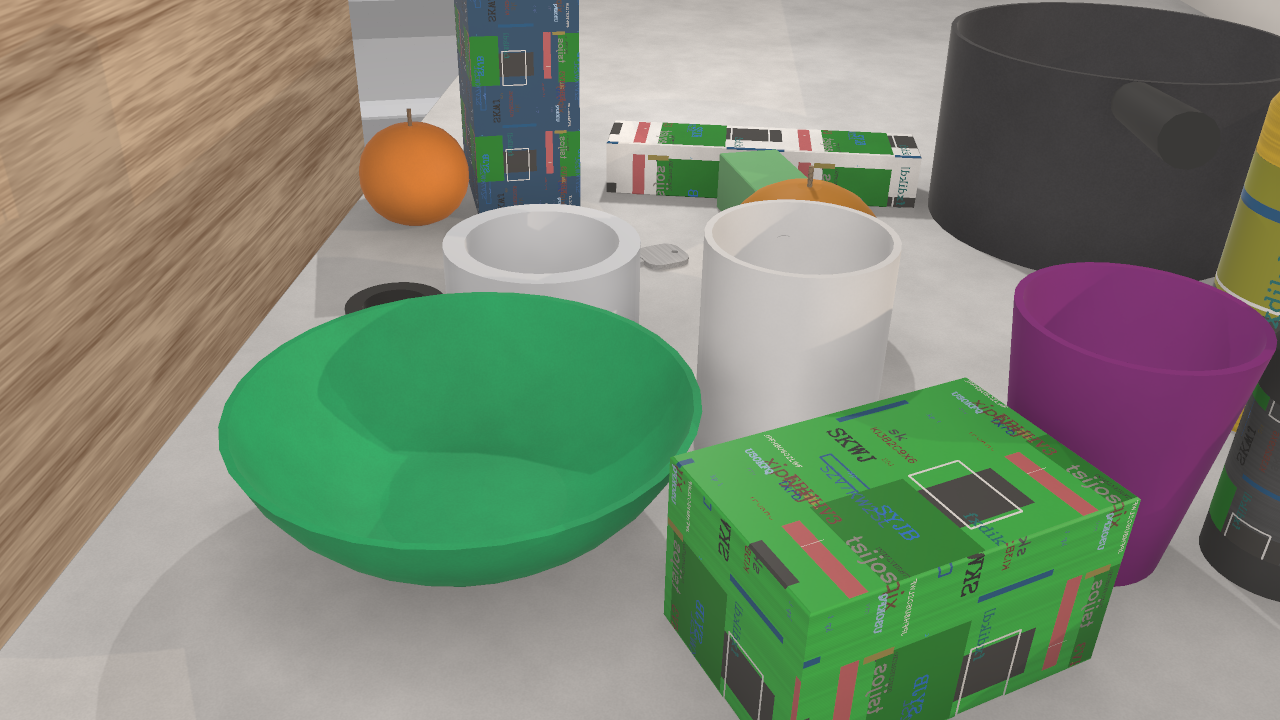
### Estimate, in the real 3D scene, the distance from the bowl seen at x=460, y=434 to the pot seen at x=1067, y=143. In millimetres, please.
roughly 365 mm

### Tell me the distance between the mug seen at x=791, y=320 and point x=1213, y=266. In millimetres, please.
roughly 355 mm

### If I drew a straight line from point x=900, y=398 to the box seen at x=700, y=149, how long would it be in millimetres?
roughly 362 mm

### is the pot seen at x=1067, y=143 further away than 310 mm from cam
yes

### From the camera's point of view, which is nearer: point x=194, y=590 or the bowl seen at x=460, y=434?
point x=194, y=590

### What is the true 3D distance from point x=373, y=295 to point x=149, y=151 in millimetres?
roughly 559 mm

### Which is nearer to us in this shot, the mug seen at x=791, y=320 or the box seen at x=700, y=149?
the mug

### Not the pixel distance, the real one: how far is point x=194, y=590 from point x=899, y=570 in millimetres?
roughly 244 mm

